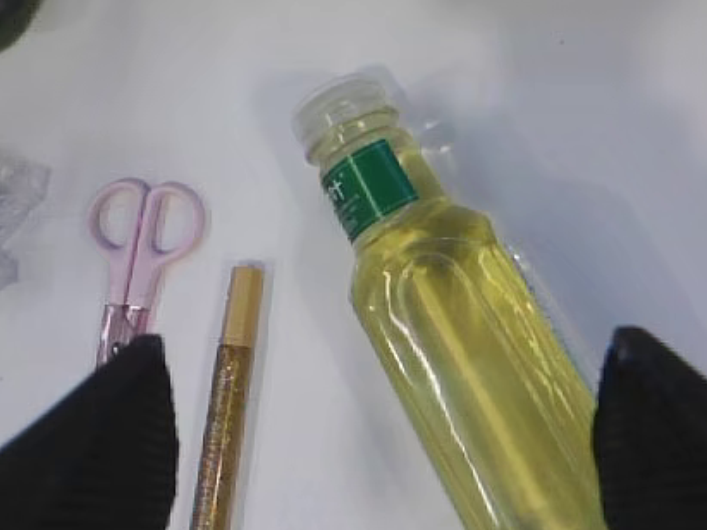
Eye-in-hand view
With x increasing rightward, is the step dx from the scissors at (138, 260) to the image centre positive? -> Yes.
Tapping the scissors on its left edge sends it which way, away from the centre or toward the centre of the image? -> Toward the centre.
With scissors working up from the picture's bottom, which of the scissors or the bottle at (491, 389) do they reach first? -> The bottle.
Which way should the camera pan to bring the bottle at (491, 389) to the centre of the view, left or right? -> Right.
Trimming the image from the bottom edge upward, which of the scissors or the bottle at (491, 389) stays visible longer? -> The scissors.
